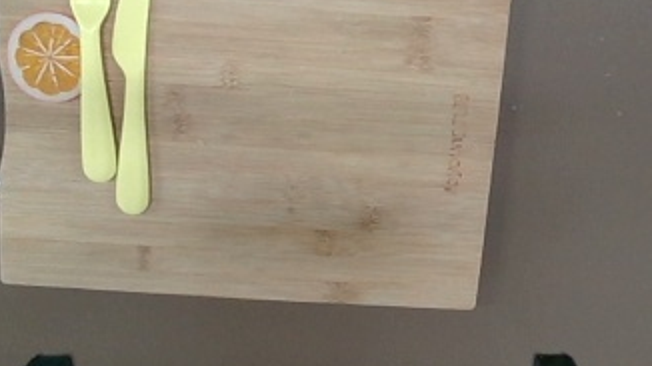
**In terms of the image's left and right, which way does the cutting board at (323, 89) go to reach the orange at (43, 49)?**
left

**Looking at this image, is the orange at (43, 49) too wide for a gripper whose fingers open to 10 cm? Write 1 for yes and 0 for no.**
0

